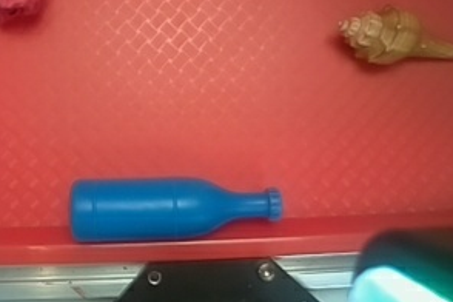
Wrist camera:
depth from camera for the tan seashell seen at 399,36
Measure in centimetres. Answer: Approx. 27.8 centimetres.
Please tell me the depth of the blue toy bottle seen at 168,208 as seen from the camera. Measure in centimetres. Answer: Approx. 25.0 centimetres.
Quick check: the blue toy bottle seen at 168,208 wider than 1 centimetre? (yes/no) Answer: Yes.
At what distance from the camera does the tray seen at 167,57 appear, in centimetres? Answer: Approx. 29.0 centimetres.
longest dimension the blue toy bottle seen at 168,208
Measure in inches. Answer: Approx. 4.3 inches.
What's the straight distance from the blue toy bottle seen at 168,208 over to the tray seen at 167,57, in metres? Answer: Approx. 0.089 metres.
